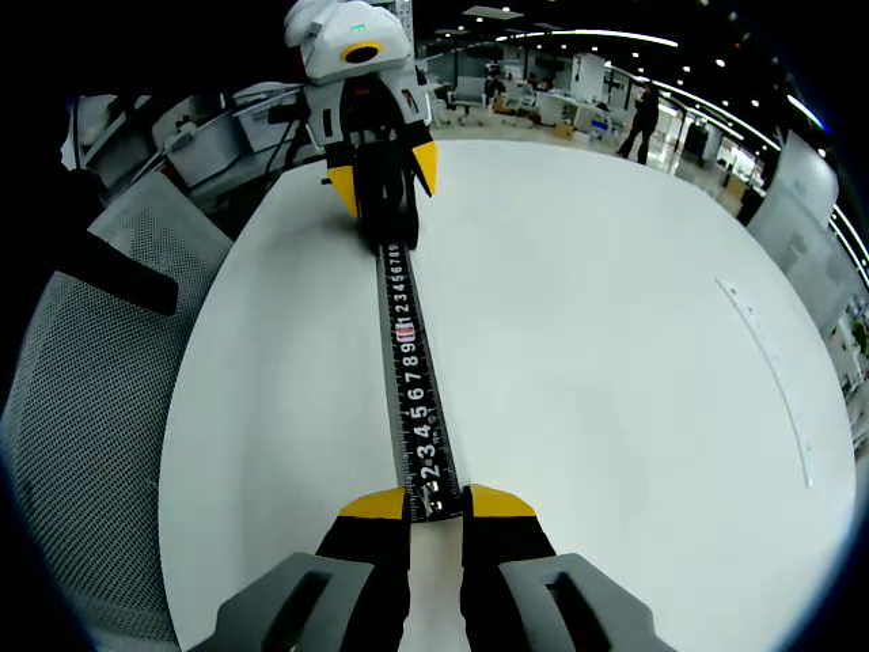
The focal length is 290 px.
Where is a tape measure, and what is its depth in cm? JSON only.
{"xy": [421, 435], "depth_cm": 13.2}
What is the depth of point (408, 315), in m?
0.177
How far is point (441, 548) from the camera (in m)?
0.110
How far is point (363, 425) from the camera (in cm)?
14.7
